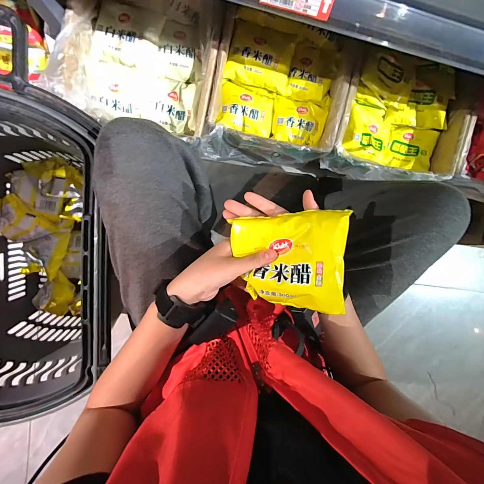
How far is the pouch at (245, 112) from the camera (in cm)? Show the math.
Edges: (221, 103), (273, 116)
Actual size ~ 12.0 cm
Size in the image = sqrt((273 - 221)**2 + (116 - 103)**2) = 54 px
Focal length ~ 250 px
Depth = focal length * actual size / size in the image = 250 * 12.0 / 54 = 55.6 cm
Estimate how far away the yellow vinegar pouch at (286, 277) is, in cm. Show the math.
Edges: (230, 246), (346, 246)
Actual size ~ 13.5 cm
Size in the image = 346 - 230 = 116 px
Depth = focal length * actual size / size in the image = 250 * 13.5 / 116 = 29.1 cm
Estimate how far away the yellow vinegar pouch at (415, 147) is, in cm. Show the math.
Edges: (387, 144), (433, 152)
Actual size ~ 11.4 cm
Size in the image = sqrt((433 - 387)**2 + (152 - 144)**2) = 47 px
Depth = focal length * actual size / size in the image = 250 * 11.4 / 47 = 60.6 cm
